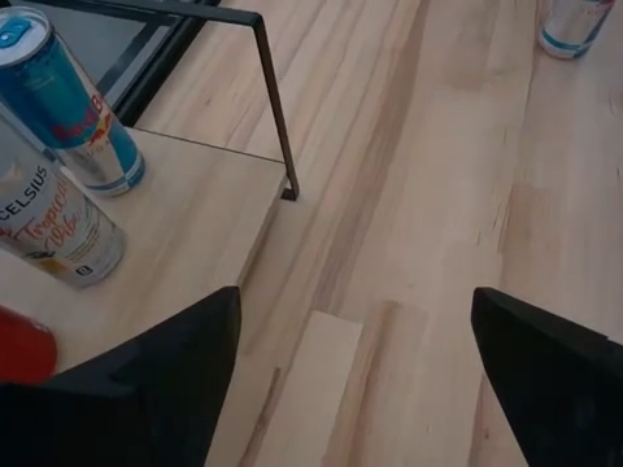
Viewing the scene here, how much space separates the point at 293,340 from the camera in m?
0.328

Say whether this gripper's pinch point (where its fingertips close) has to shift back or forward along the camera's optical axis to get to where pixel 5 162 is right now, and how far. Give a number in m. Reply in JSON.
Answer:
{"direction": "forward", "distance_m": 0.110}

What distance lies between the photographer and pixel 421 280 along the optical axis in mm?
340

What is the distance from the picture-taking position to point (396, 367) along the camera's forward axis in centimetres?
31.0

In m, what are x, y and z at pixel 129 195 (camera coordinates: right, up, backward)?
(-0.151, 0.032, -0.353)

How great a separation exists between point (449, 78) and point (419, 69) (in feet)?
0.112

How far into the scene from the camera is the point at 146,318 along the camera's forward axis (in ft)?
0.988

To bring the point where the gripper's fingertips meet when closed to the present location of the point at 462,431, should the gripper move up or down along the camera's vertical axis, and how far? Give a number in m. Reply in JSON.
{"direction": "down", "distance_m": 0.118}

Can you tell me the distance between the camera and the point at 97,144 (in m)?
0.306

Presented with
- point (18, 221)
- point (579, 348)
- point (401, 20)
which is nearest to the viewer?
point (579, 348)

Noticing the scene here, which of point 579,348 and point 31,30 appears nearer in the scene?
point 579,348

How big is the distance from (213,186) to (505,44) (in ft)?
1.181

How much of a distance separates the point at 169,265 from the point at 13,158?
125 millimetres

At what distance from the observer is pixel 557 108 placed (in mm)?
410

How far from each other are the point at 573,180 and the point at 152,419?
1.344ft

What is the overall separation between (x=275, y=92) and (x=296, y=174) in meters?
0.127

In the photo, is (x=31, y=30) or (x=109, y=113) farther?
(x=109, y=113)

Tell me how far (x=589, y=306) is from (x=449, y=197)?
0.462 feet

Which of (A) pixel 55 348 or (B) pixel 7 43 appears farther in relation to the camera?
(A) pixel 55 348

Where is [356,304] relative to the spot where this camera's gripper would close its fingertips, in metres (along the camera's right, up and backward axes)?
(0.022, -0.037, -0.227)

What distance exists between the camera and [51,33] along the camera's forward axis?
0.250 m

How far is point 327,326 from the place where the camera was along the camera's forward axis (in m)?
0.330

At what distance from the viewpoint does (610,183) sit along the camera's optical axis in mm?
364

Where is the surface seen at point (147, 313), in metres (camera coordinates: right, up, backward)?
(-0.117, -0.057, -0.303)

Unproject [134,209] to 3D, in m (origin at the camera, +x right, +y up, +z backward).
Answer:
(-0.144, 0.019, -0.346)

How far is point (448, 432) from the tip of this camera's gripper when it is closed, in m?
0.228

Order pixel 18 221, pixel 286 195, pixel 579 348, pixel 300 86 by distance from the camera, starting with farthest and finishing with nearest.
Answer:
pixel 300 86 → pixel 286 195 → pixel 18 221 → pixel 579 348
